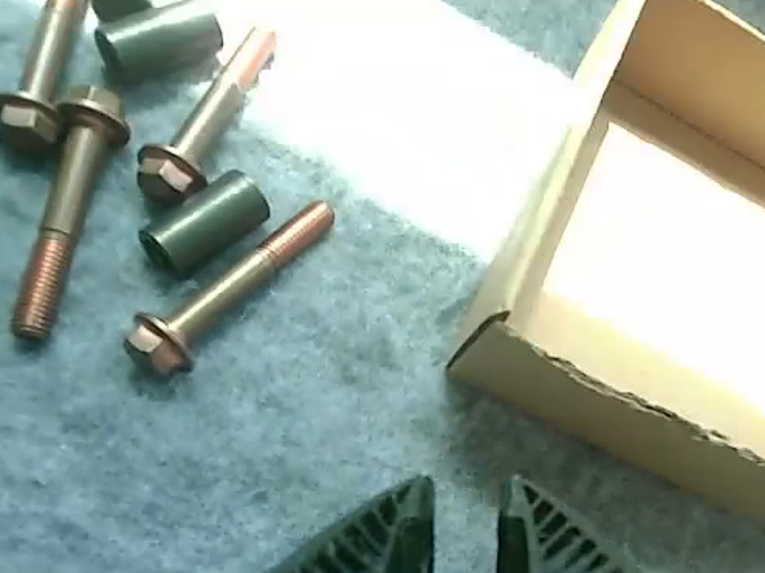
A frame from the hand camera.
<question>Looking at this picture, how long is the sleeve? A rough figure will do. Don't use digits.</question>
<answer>Thirty-seven millimetres.</answer>
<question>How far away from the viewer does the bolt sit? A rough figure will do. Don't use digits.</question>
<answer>One hundred ninety-eight millimetres.</answer>
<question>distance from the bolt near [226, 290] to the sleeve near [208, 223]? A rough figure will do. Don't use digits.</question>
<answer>Nineteen millimetres.</answer>
